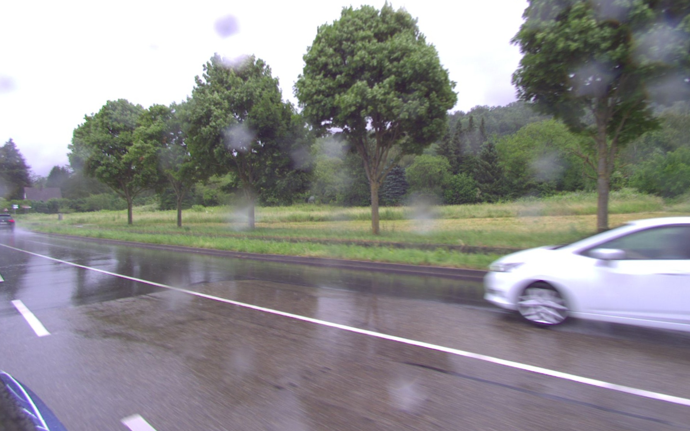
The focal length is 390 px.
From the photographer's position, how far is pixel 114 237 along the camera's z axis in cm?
2191

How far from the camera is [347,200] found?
3038 inches

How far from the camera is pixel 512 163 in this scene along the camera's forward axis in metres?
63.3

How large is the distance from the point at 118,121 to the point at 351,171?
1857 inches

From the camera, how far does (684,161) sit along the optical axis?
50.4 metres

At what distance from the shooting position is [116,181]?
36.9 metres

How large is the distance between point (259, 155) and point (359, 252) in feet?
41.0

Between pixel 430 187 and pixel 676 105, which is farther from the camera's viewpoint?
pixel 430 187

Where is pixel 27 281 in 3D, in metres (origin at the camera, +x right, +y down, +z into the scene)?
(-7.55, 1.54, 9.04)

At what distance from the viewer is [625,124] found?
13730mm

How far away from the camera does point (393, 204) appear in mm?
71968

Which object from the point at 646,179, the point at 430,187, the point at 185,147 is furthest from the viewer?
the point at 430,187

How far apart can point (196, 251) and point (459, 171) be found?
6381 cm

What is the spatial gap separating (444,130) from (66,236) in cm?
2661

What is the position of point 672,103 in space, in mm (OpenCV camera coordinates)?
(10588, -3507, 12656)

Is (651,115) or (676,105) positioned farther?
(651,115)

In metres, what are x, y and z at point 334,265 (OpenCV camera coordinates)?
(-0.34, 1.51, 12.08)

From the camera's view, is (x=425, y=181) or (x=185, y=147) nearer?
(x=185, y=147)

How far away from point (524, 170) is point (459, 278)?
199ft

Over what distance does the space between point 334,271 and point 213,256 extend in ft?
19.6

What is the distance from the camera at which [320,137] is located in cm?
2046

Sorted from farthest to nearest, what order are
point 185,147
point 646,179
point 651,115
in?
point 646,179 → point 185,147 → point 651,115

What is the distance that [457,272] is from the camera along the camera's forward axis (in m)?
9.86
